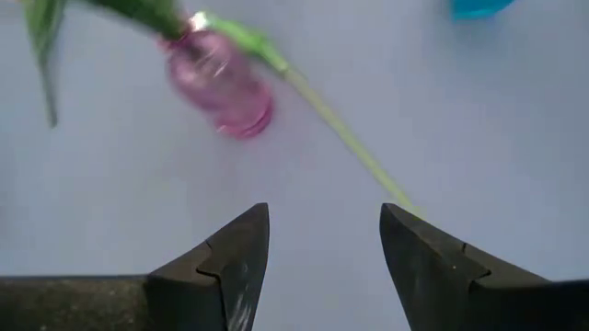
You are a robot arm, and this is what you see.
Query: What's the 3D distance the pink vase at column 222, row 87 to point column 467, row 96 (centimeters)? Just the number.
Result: 21.6
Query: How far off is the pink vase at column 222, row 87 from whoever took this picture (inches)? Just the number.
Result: 8.9
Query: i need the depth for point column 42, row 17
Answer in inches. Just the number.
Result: 15.4
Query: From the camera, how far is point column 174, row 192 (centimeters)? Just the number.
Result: 30.7
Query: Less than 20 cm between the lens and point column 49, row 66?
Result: nope
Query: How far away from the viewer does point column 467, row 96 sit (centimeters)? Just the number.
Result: 27.0
